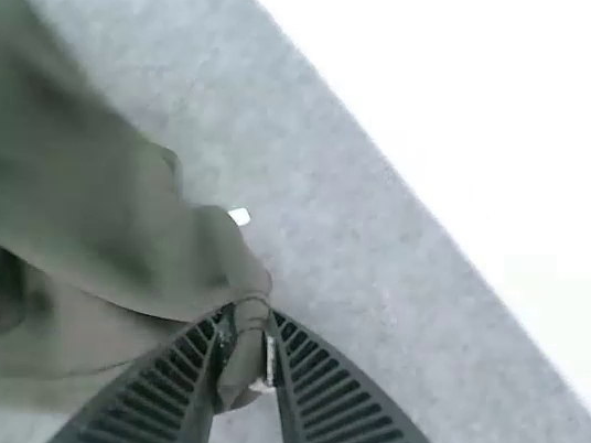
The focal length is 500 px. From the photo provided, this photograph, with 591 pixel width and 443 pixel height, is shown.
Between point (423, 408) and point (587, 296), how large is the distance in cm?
19.6

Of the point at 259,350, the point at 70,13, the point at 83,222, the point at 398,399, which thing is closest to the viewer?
the point at 259,350

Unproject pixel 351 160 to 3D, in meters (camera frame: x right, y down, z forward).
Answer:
(0.055, -0.060, 0.493)

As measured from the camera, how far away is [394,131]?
1.646ft

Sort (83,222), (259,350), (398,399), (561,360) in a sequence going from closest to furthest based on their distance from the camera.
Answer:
(259,350), (83,222), (398,399), (561,360)

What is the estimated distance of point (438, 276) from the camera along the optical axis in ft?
1.663

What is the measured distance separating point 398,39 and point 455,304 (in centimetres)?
26.3

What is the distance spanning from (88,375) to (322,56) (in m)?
0.362

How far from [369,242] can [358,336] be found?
9.0 centimetres

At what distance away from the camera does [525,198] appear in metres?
0.473

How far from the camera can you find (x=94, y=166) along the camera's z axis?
0.301 meters

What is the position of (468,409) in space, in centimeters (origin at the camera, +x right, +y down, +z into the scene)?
(16.5, 18.0, 47.7)

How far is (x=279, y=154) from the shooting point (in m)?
0.451

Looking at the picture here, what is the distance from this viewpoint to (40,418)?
0.291 metres

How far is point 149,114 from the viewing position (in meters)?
0.399

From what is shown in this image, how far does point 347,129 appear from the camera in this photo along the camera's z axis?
50.2 cm

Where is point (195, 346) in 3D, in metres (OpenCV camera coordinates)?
(-0.023, 0.029, 0.114)

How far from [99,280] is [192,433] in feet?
0.653

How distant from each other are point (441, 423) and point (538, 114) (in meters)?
0.287

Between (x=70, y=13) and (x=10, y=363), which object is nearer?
(x=10, y=363)

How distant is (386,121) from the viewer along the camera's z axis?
1.644 ft

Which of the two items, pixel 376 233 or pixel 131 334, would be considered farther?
pixel 376 233
